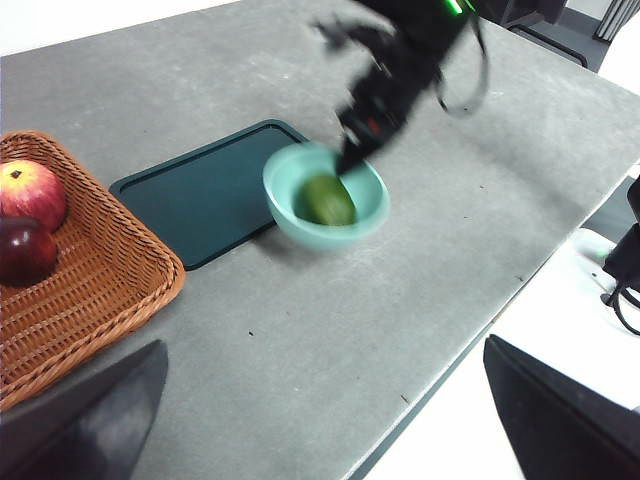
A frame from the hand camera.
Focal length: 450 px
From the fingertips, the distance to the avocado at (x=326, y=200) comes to 14.4 in.
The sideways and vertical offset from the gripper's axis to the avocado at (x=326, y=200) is 0.1 in left and 2.3 in down.
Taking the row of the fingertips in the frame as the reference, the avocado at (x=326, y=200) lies above it.
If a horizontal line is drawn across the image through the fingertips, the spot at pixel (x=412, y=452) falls below it.
